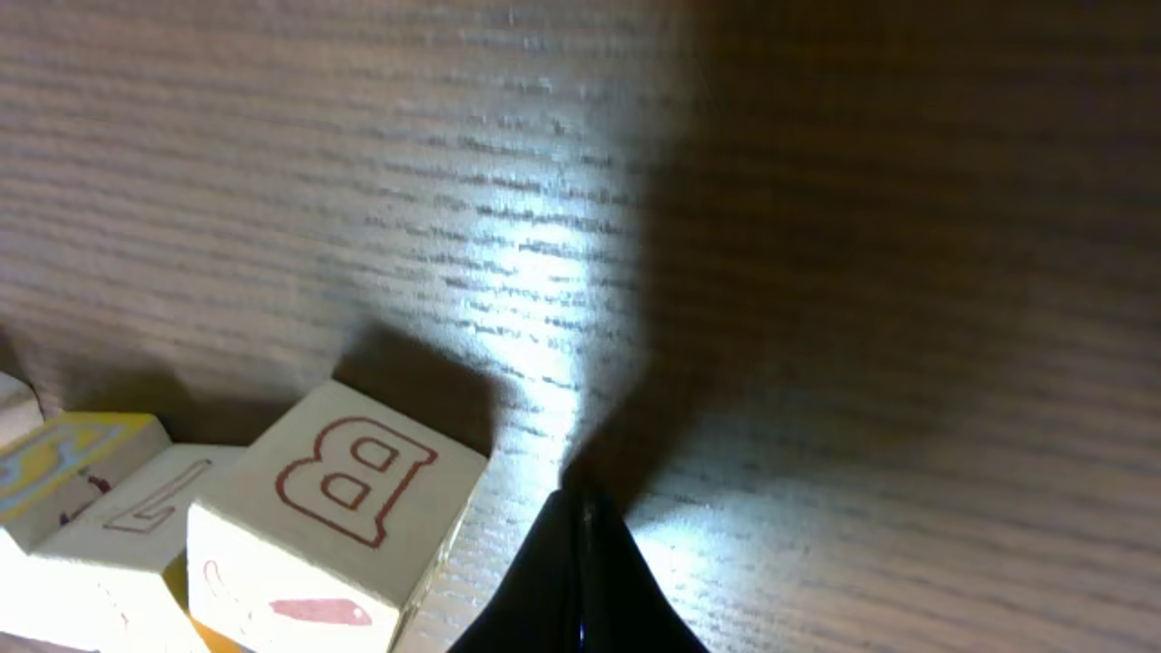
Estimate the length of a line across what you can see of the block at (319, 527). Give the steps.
Actual size ≈ 3.1 cm
Endpoints: (223, 480), (426, 581)
Size in pixels = √((426 − 223)² + (581 − 480)²) = 227 px
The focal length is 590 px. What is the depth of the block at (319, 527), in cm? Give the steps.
Distance from the camera = focal length × actual size / size in pixels = 590 × 3.1 / 227 = 8.1 cm
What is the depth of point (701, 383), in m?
0.079
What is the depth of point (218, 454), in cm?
11.2
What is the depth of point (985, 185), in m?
0.059
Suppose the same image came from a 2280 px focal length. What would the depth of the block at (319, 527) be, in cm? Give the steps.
Distance from the camera = focal length × actual size / size in pixels = 2280 × 3.1 / 227 = 31.1 cm
